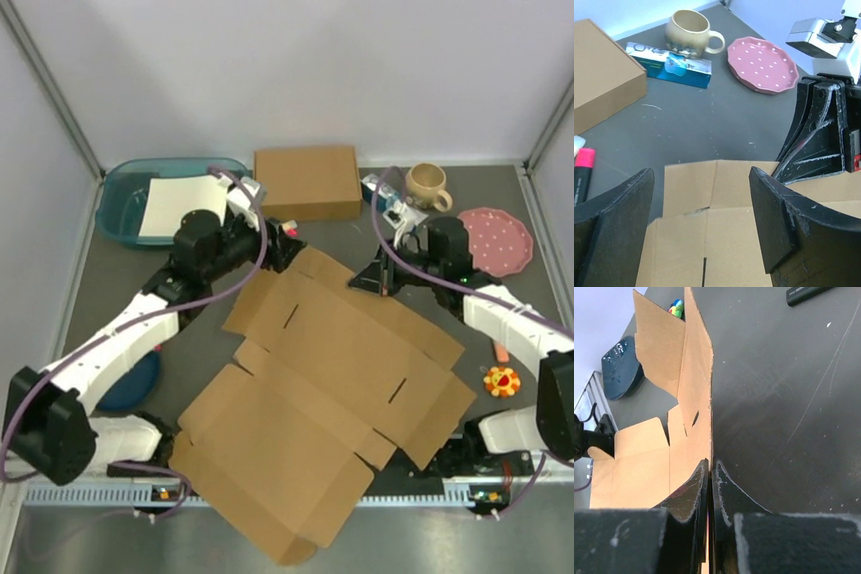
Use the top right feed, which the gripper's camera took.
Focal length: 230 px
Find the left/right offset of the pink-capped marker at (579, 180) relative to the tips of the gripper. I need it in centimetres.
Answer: left: 18.7 centimetres
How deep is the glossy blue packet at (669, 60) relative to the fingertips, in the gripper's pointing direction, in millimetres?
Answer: 374 millimetres
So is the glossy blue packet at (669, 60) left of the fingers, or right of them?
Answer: left
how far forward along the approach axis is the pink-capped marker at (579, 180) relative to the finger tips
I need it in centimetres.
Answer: 10.5 centimetres
